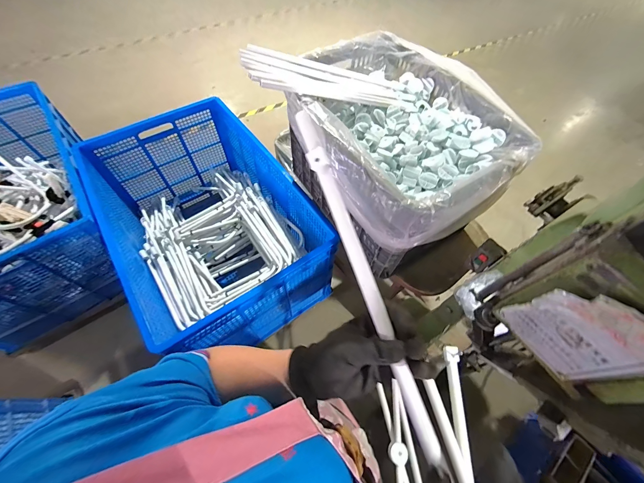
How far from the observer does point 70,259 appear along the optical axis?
3.677 feet

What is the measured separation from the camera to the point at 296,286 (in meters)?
1.138

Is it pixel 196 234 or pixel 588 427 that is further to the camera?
pixel 196 234

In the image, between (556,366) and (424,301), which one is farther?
(424,301)

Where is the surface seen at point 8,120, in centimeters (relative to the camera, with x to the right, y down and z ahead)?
(-172.1, -66.7, 151.8)

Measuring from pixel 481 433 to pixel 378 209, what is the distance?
1393mm

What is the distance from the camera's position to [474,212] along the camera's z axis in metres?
0.735

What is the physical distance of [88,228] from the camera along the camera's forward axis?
3.485 feet

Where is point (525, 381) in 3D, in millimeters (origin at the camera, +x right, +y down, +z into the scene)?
(221, 152, 301)

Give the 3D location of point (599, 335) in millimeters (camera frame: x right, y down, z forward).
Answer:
(193, 65, 192)

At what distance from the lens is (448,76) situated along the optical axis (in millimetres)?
838

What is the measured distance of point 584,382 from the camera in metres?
0.219

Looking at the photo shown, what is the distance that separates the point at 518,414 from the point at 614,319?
1.622 metres

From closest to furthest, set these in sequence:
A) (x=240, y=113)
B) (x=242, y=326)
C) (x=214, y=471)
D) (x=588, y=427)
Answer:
(x=214, y=471) < (x=588, y=427) < (x=242, y=326) < (x=240, y=113)

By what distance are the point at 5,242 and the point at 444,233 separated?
156.0 cm

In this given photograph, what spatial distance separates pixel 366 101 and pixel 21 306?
1.543m

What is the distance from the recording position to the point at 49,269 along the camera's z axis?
3.565 ft

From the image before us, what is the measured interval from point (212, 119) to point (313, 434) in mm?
1700

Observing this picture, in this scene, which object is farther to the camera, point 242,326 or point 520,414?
point 520,414

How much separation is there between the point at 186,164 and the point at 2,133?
0.972m

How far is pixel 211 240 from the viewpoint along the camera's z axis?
139.6 cm

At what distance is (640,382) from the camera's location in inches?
7.21

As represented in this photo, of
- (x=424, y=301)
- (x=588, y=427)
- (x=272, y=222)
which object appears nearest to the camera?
(x=588, y=427)
